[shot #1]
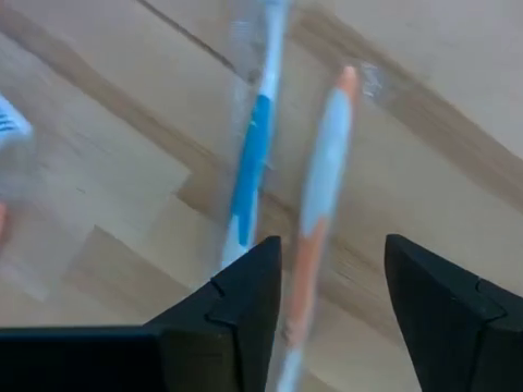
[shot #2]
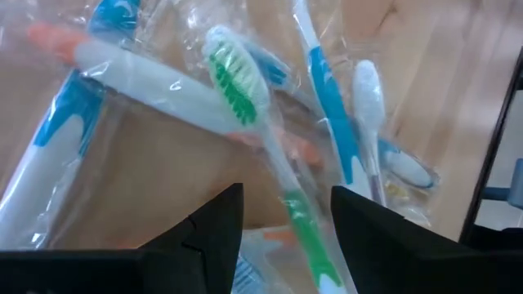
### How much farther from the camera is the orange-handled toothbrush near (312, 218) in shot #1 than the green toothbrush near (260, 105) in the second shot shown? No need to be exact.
7 cm.

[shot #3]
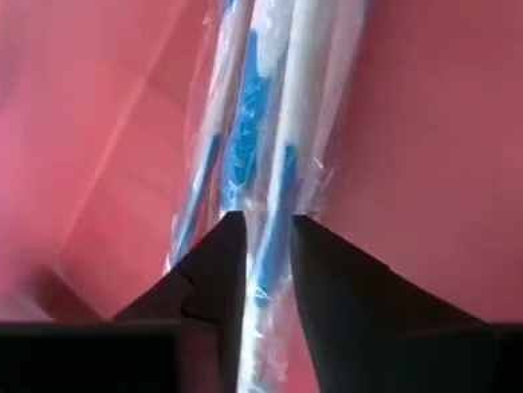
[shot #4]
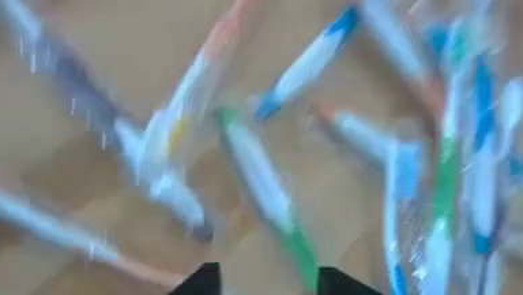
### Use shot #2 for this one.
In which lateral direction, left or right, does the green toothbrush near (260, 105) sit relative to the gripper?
Left.

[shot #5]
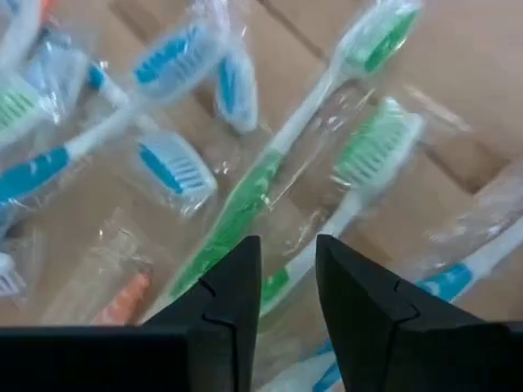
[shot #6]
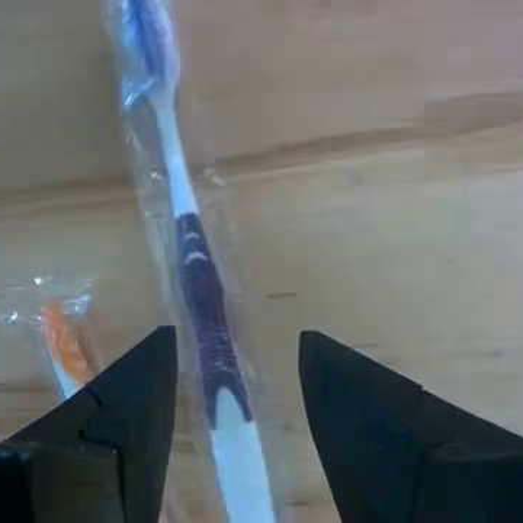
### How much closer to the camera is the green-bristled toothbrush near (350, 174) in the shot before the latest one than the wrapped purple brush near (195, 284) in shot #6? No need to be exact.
2 cm.

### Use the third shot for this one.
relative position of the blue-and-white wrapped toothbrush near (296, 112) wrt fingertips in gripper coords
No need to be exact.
1 cm to the right, 3 cm up, 2 cm forward.

